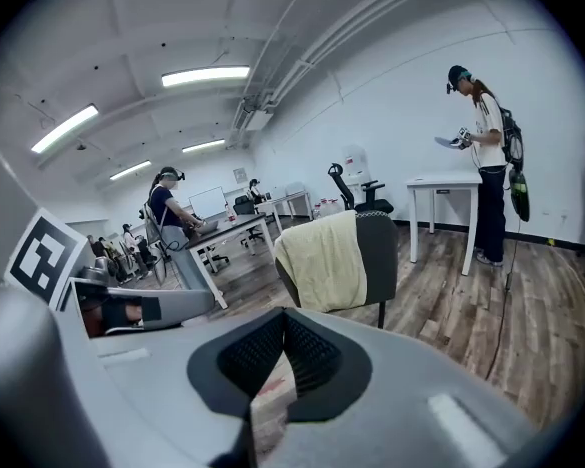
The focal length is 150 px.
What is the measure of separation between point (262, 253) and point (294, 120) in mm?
2869

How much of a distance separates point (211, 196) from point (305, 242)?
505.5 centimetres

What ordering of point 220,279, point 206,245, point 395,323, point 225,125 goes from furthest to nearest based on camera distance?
point 225,125 → point 220,279 → point 206,245 → point 395,323

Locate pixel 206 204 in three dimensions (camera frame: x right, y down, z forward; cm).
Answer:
(-276.0, -95.4, 441.8)

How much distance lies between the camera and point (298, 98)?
2477mm

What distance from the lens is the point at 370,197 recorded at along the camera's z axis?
1497 millimetres

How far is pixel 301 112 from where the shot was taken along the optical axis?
2589 mm

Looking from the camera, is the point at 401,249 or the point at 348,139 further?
the point at 348,139

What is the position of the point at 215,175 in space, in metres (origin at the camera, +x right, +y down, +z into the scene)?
(-2.564, -1.965, 4.539)

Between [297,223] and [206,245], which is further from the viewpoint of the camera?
[297,223]

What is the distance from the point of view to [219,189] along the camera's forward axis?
459.0cm

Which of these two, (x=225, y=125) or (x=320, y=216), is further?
(x=225, y=125)

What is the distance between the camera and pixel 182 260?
123.9 cm

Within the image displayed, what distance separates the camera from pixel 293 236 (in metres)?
0.369

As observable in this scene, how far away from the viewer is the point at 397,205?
74.34 inches

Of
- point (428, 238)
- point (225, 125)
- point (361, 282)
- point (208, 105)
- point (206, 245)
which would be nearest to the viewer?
point (361, 282)

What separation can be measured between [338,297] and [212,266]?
2.329 m

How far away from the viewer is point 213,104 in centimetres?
256.5

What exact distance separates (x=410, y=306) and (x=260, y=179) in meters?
5.440

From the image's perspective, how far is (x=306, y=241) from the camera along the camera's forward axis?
1.173ft

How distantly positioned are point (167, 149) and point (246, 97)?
2.647 metres

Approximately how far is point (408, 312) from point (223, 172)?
18.405ft

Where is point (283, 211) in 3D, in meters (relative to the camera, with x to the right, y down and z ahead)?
(-0.285, -0.717, 4.766)
